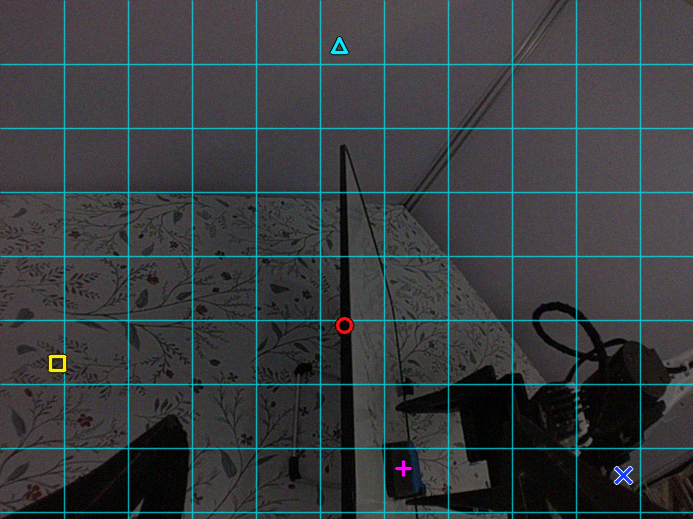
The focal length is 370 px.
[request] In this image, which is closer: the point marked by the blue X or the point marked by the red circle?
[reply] The point marked by the red circle
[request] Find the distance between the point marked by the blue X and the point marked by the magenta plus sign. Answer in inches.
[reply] About 34.9in
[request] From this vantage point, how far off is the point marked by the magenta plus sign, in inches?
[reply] About 8.3in
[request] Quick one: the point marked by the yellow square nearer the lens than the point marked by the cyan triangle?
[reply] Yes
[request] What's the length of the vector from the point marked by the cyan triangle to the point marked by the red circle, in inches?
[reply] About 19.5in
